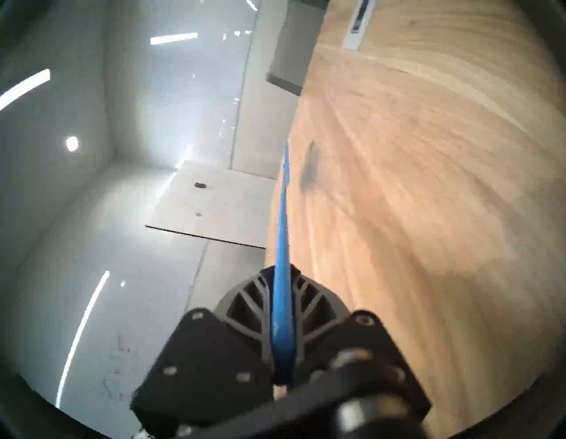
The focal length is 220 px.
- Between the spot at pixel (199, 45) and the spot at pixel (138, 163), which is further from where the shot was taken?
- The spot at pixel (138, 163).
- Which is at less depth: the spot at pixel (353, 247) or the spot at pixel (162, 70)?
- The spot at pixel (353, 247).
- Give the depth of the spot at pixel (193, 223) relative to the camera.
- About 2.14 m.
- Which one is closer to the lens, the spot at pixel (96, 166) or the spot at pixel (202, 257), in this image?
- The spot at pixel (202, 257).
